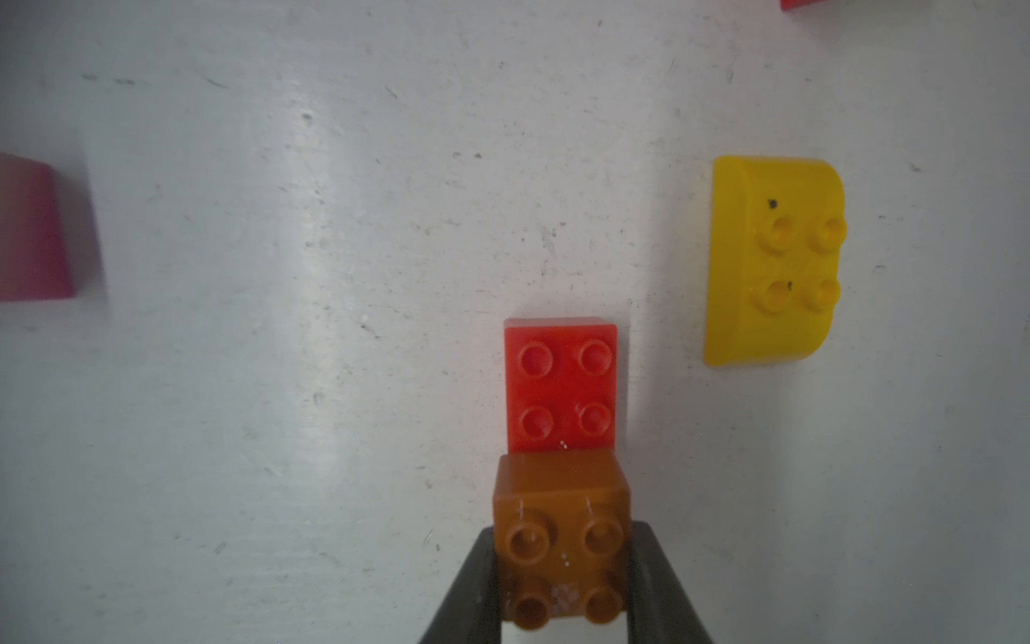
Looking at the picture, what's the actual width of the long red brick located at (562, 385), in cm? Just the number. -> 3.0
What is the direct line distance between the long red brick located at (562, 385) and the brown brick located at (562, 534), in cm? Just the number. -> 3.3
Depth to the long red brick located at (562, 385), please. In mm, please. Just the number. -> 96
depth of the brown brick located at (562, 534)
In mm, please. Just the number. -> 81
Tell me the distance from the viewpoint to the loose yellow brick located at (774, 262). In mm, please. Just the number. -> 105
